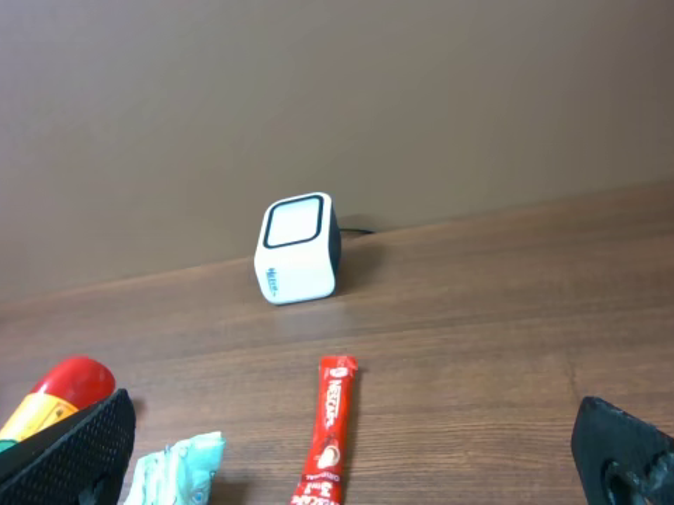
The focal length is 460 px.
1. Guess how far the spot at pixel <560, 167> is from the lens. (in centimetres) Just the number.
55.3
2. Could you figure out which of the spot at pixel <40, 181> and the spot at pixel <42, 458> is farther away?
spot at pixel <40, 181>
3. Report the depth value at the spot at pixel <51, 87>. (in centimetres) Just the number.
61.9
